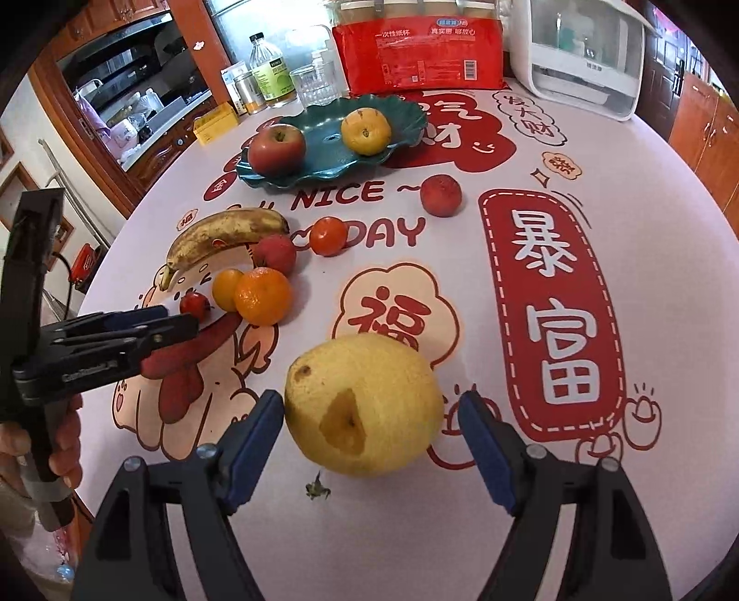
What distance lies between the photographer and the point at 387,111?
0.304 meters

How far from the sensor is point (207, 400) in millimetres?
178

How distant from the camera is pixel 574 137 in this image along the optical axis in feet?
0.829

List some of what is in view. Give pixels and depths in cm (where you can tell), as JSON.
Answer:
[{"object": "small stem scrap", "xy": [318, 490], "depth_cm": 13.8}, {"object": "printed table", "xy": [462, 531], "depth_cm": 11.4}, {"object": "green plate", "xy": [323, 167], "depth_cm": 27.4}, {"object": "red fruit", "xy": [440, 195], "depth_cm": 19.5}, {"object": "red package", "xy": [418, 50]}, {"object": "white appliance", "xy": [582, 50]}]

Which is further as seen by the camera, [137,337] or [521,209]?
[521,209]

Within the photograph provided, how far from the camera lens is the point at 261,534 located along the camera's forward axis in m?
0.128

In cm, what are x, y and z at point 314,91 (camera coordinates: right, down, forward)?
(-9.9, -40.0, 37.2)

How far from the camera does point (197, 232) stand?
0.226 metres

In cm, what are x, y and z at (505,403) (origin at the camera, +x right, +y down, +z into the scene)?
(7.6, 4.8, 14.2)

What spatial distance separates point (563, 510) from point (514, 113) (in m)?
0.469

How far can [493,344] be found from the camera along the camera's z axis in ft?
0.522

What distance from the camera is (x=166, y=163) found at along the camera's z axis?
104.2 centimetres

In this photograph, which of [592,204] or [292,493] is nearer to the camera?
[292,493]

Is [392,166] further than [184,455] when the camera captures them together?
Yes

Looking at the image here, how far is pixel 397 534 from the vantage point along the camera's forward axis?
11.9 centimetres

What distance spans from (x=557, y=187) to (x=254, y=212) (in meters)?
0.286

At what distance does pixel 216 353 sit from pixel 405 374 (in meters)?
0.158

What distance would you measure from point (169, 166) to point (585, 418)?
1766 millimetres
